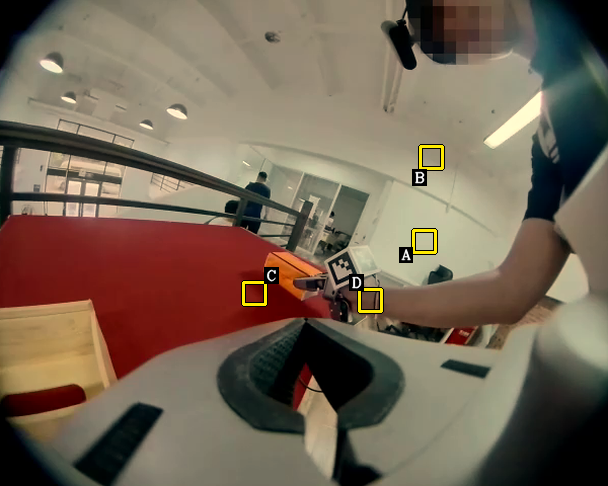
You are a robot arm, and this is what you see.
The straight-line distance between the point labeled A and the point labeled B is 4.8 feet.
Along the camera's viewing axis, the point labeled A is 6.9 feet out.
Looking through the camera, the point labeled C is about 1.3 feet away.
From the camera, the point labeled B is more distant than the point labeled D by 5.5 feet.
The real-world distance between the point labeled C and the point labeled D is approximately 1.0 feet.
